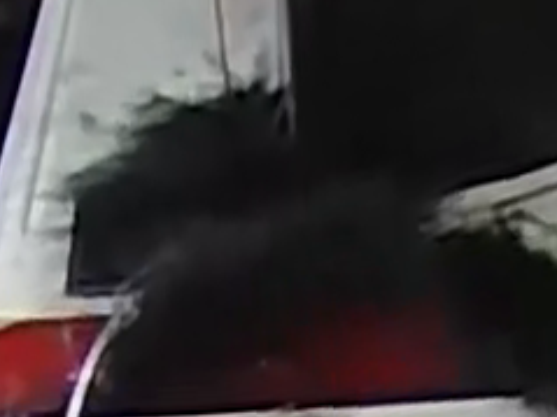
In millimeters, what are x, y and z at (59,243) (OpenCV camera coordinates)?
(-92, 15, 748)

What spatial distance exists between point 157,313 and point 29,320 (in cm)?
4.8

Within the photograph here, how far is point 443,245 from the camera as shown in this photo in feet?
2.232

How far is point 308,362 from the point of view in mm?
656

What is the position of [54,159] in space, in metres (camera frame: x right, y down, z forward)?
(-0.120, -0.026, 0.951)

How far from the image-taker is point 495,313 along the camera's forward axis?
2.139 feet

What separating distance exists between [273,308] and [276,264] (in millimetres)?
19

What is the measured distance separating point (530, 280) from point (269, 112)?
0.219 metres

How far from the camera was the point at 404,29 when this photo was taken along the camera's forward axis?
790 mm

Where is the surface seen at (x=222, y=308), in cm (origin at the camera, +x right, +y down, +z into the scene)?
(-2.2, 4.0, 69.7)

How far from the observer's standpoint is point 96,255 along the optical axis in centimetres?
73.6

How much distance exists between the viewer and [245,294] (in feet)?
2.318

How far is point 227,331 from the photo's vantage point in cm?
69.0

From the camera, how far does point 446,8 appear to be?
78.7 cm

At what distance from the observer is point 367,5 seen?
0.751 m
